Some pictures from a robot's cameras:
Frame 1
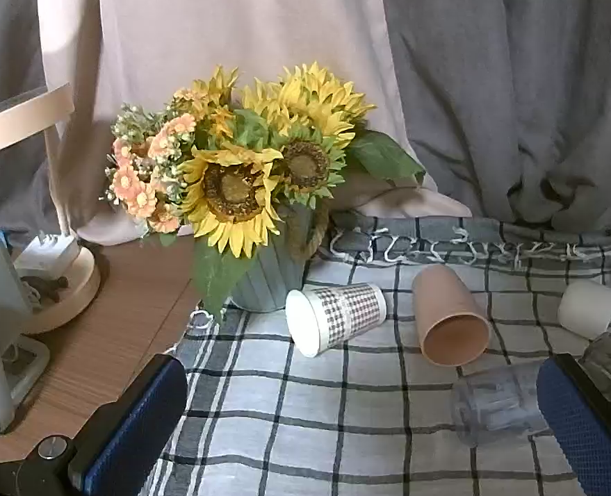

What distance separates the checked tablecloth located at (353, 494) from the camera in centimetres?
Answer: 31.5
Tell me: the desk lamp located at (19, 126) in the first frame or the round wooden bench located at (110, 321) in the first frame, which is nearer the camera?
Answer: desk lamp
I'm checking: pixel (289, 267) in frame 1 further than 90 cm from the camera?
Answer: no
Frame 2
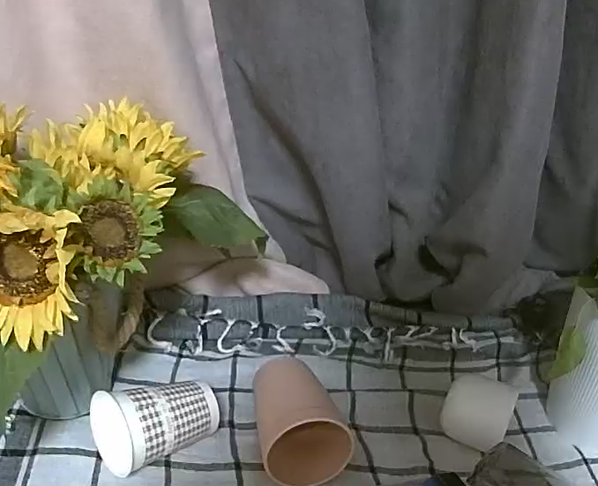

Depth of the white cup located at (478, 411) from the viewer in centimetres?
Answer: 46.0
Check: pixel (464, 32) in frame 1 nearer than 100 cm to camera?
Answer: yes
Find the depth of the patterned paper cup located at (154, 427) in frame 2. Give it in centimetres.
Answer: 39.2
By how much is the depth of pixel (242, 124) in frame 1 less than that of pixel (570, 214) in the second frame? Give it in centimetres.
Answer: 25.0
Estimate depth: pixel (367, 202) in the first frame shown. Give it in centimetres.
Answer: 61.9
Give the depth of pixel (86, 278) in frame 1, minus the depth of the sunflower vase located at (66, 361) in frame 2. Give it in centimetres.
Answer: 13.0
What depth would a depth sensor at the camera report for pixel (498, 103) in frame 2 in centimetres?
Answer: 48.6
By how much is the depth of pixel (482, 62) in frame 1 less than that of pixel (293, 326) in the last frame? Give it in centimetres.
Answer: 16.5
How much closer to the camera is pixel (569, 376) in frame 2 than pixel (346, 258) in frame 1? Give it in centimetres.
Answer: 9.8
